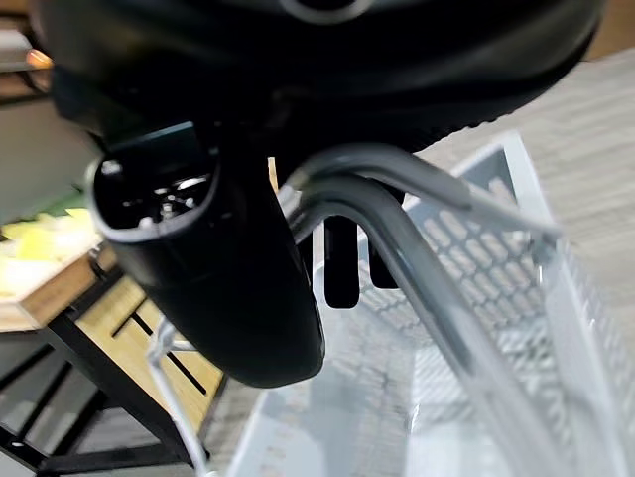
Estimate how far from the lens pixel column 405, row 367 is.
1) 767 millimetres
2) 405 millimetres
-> 2)
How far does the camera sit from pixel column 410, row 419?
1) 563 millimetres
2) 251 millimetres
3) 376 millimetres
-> 3)
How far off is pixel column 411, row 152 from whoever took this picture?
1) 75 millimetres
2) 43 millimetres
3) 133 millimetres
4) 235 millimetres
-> 1)
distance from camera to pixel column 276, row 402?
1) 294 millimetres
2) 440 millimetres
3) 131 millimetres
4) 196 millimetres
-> 1)
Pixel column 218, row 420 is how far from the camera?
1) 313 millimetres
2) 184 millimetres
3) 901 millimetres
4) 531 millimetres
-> 3)
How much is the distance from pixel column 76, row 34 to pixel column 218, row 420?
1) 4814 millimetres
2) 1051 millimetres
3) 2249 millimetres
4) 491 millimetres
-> 2)
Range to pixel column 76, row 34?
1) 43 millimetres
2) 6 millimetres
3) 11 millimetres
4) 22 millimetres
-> 1)
